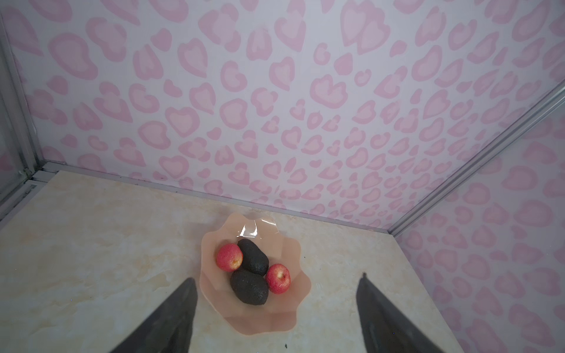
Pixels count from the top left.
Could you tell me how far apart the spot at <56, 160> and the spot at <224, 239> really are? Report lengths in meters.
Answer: Straight line: 0.446 meters.
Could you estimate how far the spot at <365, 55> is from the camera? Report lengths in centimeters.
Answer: I'd estimate 43.4 centimeters.
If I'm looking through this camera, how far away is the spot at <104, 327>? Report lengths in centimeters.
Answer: I'd say 31.1 centimeters.
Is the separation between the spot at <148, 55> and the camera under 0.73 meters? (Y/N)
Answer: Y
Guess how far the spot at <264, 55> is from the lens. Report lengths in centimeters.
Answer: The depth is 40.6 centimeters.
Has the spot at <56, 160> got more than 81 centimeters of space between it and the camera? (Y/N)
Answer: N
